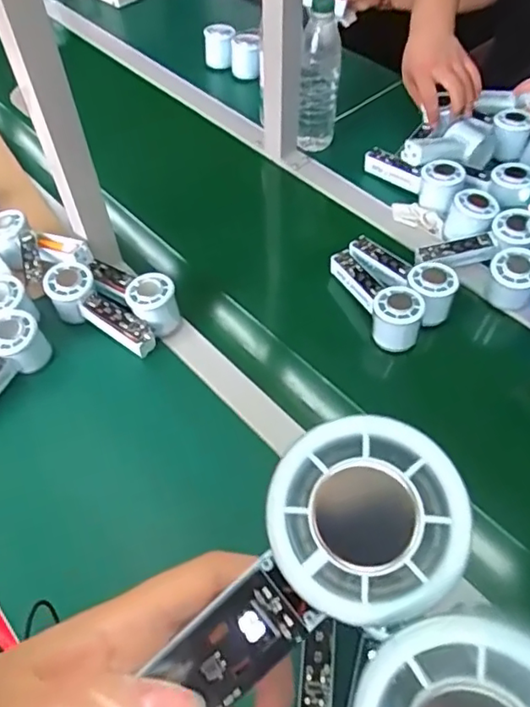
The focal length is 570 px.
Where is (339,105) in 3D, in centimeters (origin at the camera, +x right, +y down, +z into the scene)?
(12.6, -42.1, 96.5)

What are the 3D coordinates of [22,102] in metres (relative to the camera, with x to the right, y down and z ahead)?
(-0.253, -0.262, 0.582)

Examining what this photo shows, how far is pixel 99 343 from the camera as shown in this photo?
0.686m

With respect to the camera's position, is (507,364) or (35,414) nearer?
(35,414)

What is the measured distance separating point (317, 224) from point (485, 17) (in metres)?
0.557

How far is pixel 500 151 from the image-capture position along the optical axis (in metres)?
0.854

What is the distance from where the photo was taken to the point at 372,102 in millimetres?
994

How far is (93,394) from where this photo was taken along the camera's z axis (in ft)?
2.224

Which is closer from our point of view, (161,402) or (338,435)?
(338,435)

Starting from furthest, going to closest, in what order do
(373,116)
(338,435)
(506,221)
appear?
(373,116) > (506,221) > (338,435)

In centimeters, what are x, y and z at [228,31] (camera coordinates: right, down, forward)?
(-6.5, -57.4, 100.6)

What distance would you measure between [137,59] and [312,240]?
0.469 m

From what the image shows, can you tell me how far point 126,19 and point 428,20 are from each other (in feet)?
2.574

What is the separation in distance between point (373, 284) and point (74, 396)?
390 millimetres

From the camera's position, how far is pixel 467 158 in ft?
2.768

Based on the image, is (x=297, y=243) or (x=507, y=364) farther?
(x=297, y=243)

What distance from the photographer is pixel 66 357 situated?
679 mm

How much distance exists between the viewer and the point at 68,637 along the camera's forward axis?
7.49 inches

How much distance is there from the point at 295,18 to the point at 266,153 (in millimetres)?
199

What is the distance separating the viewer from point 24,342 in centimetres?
63.0

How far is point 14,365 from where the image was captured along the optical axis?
2.105ft

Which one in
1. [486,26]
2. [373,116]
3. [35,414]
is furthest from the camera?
[486,26]

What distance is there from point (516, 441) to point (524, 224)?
0.973 ft
